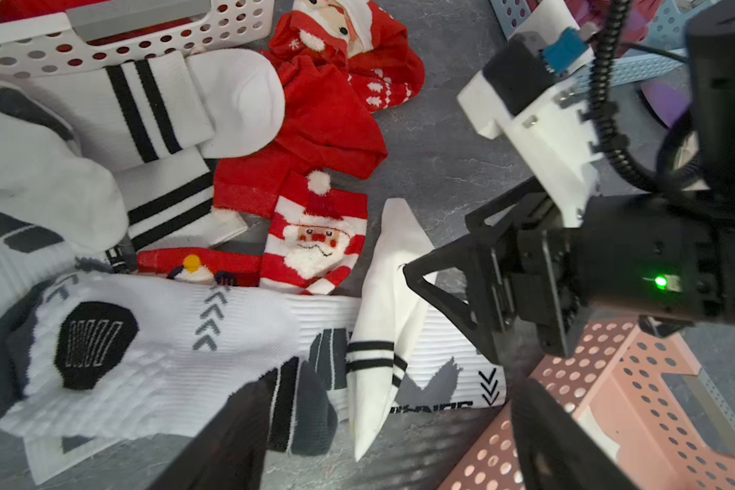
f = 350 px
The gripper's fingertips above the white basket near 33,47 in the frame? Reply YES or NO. NO
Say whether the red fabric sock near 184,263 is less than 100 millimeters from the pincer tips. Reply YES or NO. NO
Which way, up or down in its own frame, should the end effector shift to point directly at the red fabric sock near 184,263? Down
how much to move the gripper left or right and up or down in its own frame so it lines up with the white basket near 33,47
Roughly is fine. 21 centimeters to the left, 7 centimeters up
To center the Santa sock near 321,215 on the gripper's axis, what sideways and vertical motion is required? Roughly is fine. 5 centimeters to the left, 6 centimeters down
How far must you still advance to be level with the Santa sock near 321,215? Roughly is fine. Approx. 20 centimeters
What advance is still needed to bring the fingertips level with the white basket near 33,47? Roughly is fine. Approx. 17 centimeters
